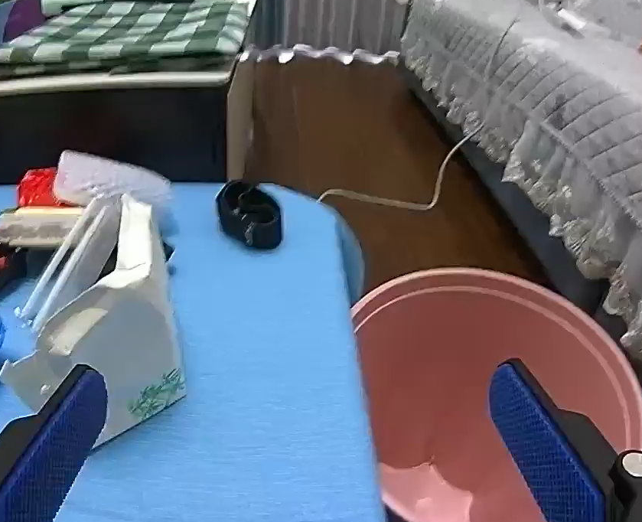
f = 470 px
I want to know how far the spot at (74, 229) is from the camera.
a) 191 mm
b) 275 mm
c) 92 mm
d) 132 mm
b
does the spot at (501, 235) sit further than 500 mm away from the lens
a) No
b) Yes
b
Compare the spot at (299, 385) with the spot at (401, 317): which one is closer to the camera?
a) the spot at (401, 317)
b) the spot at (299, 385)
b
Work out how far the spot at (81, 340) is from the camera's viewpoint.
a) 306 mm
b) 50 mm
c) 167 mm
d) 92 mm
c
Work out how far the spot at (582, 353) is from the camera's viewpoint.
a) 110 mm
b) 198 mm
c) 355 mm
c
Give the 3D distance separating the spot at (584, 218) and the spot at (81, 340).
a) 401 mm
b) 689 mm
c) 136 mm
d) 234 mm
b
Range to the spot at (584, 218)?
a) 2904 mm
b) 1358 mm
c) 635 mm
c
